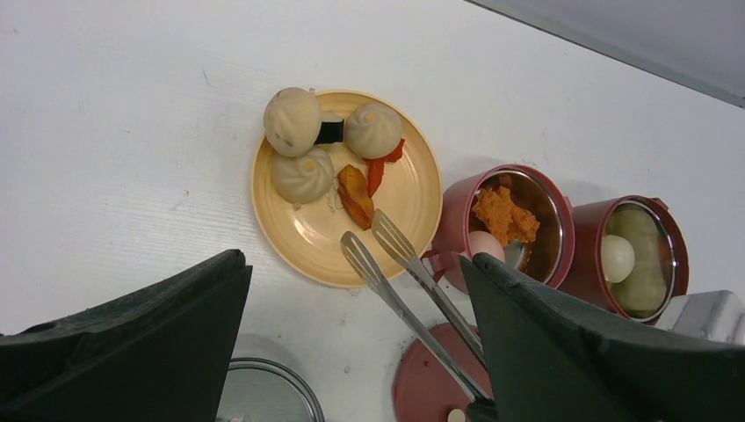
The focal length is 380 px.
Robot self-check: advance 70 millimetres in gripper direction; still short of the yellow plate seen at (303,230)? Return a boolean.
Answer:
true
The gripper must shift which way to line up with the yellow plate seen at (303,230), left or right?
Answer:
left
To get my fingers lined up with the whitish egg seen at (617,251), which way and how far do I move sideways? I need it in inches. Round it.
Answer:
12 inches to the right
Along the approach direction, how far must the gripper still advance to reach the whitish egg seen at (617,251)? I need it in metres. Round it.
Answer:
0.18 metres
